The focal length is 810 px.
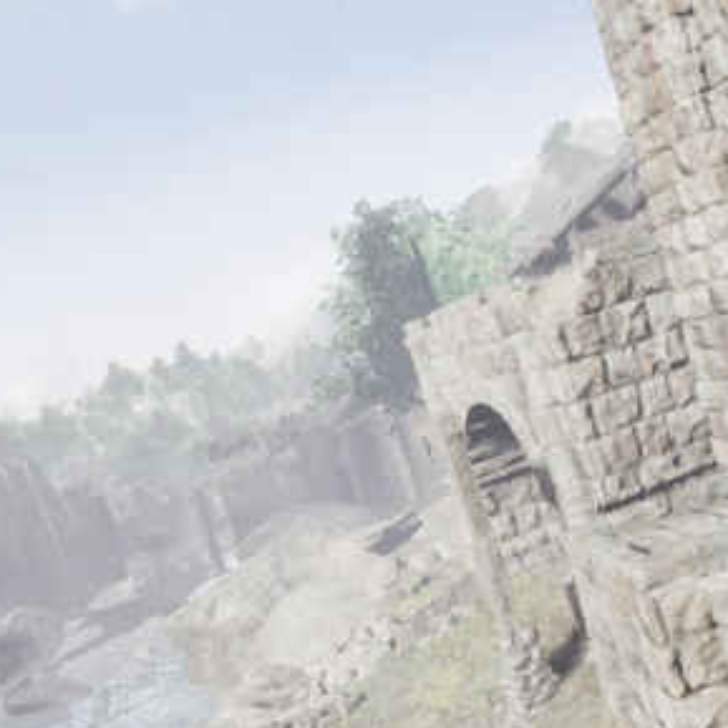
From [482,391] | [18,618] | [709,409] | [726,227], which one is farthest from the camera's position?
[18,618]

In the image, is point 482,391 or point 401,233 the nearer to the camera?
point 482,391

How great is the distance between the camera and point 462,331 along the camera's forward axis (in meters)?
15.8

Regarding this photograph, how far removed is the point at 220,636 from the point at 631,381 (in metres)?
20.2

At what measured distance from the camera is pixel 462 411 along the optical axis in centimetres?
1680

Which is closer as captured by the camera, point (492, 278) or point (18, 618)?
point (492, 278)

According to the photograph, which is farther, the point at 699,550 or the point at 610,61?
the point at 610,61

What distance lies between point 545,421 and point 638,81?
5777mm

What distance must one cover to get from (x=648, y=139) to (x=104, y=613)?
2283 inches

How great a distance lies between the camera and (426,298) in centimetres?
3629

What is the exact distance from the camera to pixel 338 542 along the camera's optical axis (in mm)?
30586

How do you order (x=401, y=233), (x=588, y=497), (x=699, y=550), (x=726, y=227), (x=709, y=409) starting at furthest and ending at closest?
(x=401, y=233)
(x=588, y=497)
(x=709, y=409)
(x=726, y=227)
(x=699, y=550)

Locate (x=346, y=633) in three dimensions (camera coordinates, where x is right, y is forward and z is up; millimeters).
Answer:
(-403, 20534, -6972)

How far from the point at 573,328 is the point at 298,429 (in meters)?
47.3

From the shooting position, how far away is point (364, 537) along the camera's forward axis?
29.9 m

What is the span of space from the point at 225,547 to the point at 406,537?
4347cm

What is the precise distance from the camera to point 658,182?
862 centimetres

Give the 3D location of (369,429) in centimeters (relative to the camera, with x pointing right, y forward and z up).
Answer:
(60, 5202, -433)

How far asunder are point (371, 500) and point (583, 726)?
136 feet

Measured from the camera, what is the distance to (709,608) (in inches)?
250

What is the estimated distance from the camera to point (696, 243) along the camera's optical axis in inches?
324

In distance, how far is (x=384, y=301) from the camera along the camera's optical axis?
113 ft

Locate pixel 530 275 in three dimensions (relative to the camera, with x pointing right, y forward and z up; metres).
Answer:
(6.21, 29.62, 3.16)
